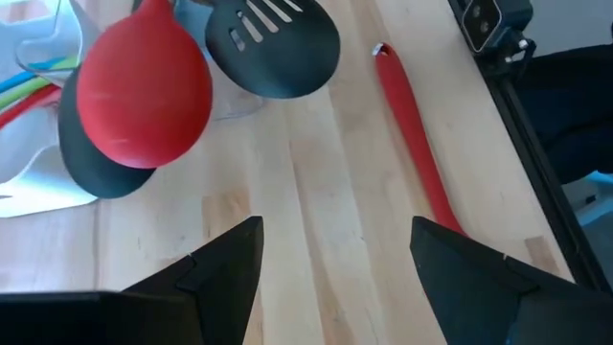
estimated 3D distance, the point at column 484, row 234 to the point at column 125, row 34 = 27.0 cm
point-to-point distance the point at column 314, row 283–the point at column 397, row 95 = 17.5 cm
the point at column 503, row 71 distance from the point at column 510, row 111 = 3.6 cm
